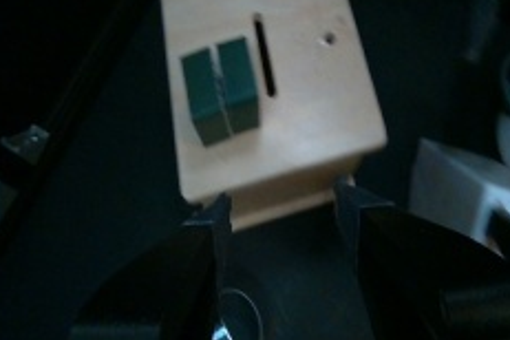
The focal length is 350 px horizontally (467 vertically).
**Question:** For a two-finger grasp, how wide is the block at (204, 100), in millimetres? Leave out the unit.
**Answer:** 18

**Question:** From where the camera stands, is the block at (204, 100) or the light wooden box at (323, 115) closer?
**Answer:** block

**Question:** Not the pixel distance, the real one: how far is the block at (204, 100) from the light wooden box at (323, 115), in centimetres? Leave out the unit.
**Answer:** 8.8

